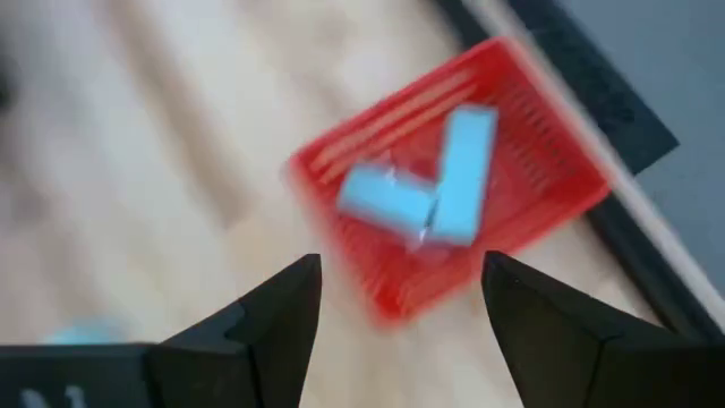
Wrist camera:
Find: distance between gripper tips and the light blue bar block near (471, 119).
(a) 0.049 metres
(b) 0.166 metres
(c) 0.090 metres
(b) 0.166 metres
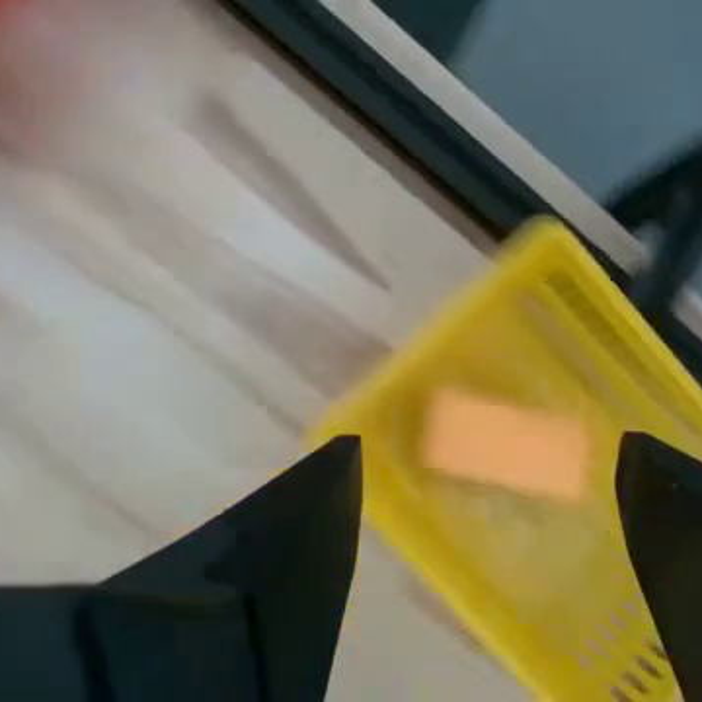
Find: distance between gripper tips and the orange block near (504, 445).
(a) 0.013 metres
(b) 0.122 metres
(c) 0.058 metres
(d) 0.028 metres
(b) 0.122 metres
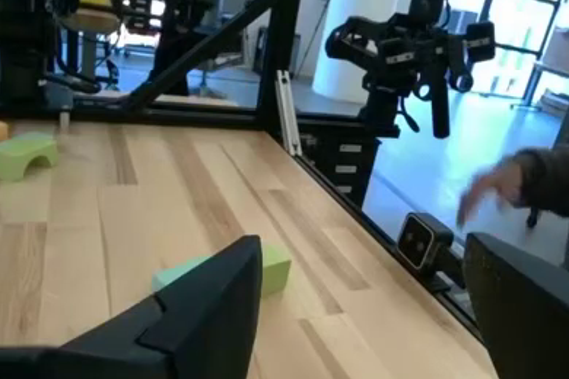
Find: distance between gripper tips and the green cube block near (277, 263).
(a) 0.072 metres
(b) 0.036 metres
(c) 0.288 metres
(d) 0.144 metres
(c) 0.288 metres
